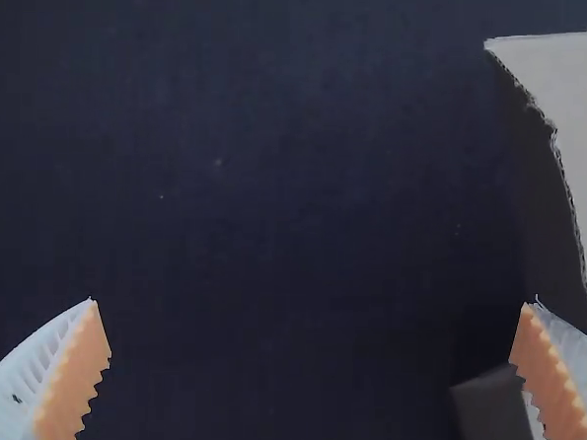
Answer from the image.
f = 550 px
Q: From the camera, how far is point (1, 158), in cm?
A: around 29.3 centimeters
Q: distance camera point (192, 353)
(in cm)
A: around 26.9 centimeters
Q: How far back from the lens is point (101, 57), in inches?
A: around 12.5 inches
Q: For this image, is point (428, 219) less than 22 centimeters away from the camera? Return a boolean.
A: false
